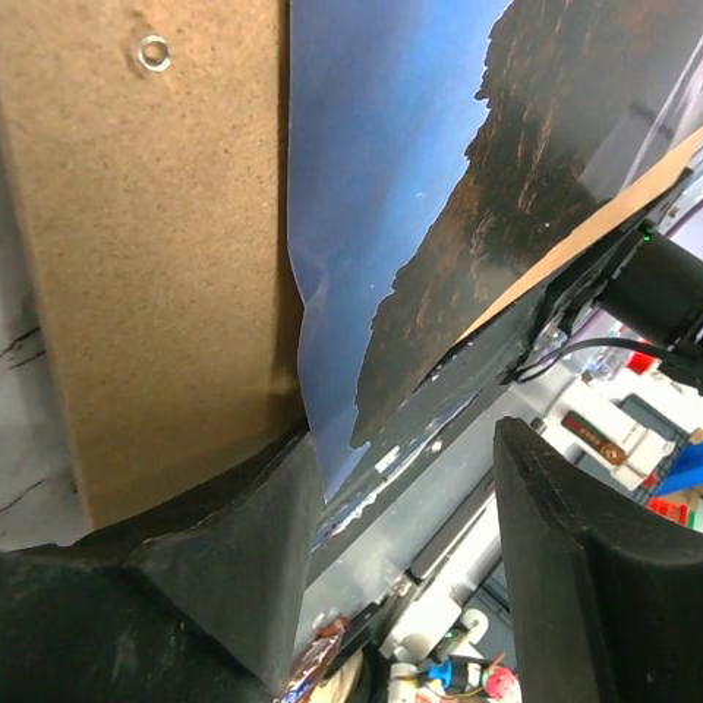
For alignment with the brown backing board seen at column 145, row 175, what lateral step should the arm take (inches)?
About 1.1 in left, I think.

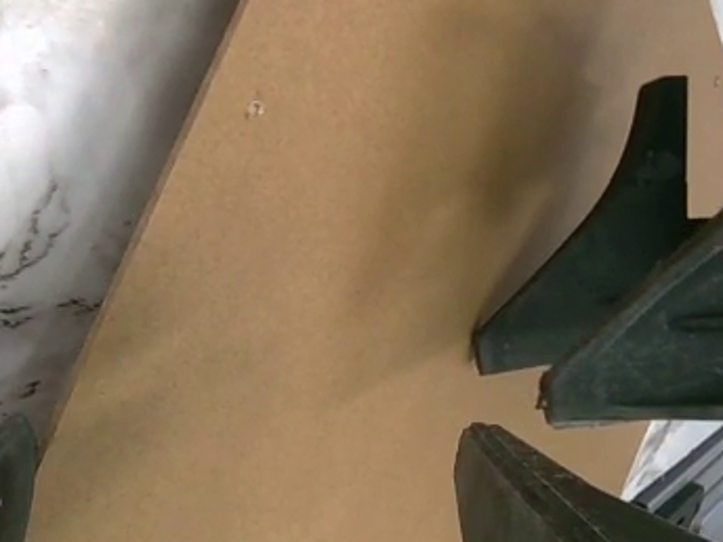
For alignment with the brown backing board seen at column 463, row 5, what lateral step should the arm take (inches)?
About 2.2 in right, I think.

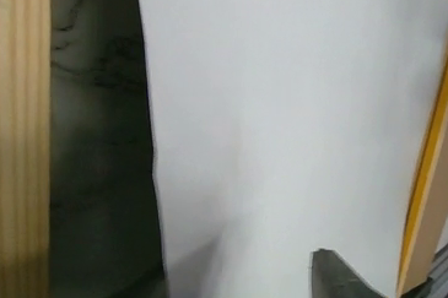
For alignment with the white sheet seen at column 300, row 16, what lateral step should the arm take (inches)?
About 0.6 in right, I think.

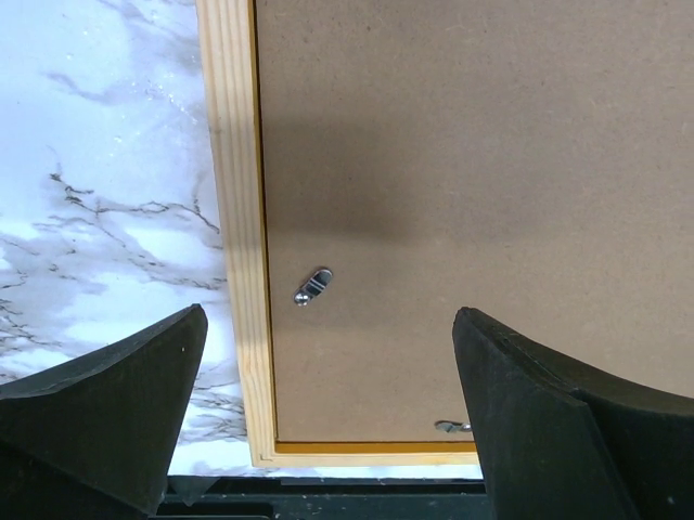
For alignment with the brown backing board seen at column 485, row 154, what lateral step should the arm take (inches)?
About 2.3 in right, I think.

